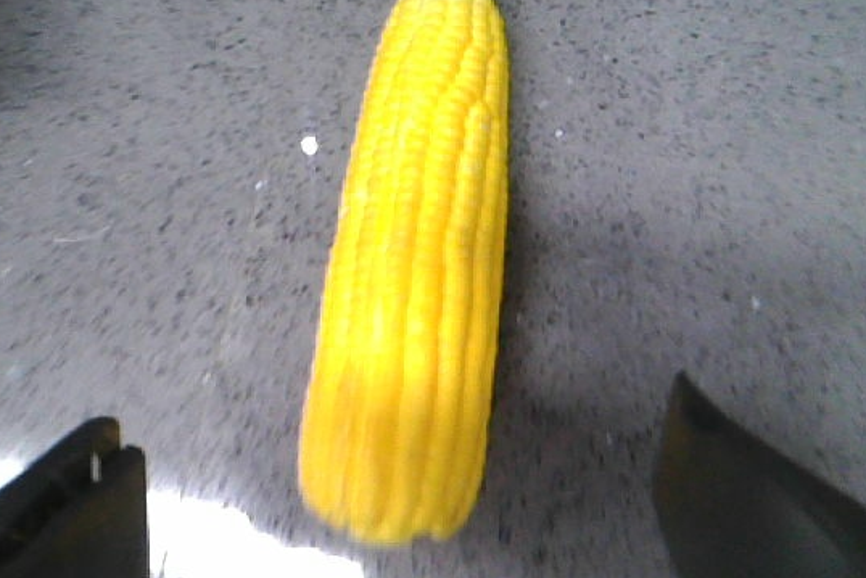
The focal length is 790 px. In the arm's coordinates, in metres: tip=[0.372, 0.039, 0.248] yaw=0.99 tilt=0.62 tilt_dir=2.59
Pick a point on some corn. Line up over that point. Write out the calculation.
Corn: at (395, 422)
Going straight down, the gripper lands at: (408, 467)
Error right in the picture ≈ -0.004 m
Error up in the picture ≈ 0.011 m
Picture right, in the arm's axes = (cos(yaw), sin(yaw)) = (cos(0.99), sin(0.99)) = (0.549, 0.836)
Picture up, in the arm's axes = (-sin(yaw), cos(yaw)) = (-0.836, 0.549)
Move = error right × picture right + error up × picture up = -0.004 × (0.549, 0.836) + 0.011 × (-0.836, 0.549) = (-0.011, 0.003) m
Goal = tip + move = (0.372, 0.039) + (-0.011, 0.003) = (0.361, 0.042) m
Distance to move = √((-0.011)² + 0.003²) = 0.011 m
Already lined up (within 0.02 m)? 0.011 < 0.02, so yes
